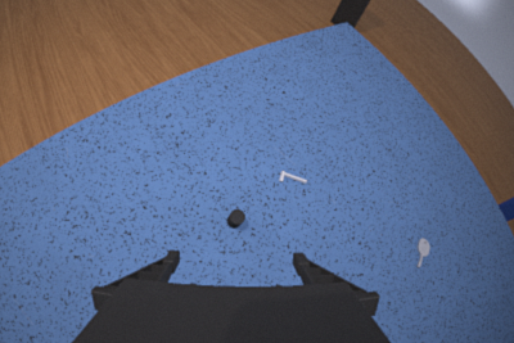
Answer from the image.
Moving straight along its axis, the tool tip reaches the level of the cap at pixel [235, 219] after 13.5 centimeters.
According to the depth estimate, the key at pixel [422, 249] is 33.7 centimeters from the camera.
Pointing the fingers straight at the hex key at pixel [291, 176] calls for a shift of 7.0 centimeters right and 2.8 centimeters up.
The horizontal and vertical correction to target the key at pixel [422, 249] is 29.0 centimeters right and 8.8 centimeters down.
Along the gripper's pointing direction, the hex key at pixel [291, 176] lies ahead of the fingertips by 19.6 centimeters.
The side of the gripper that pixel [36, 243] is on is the left.
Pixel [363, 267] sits 24.6 centimeters from the gripper's fingertips.
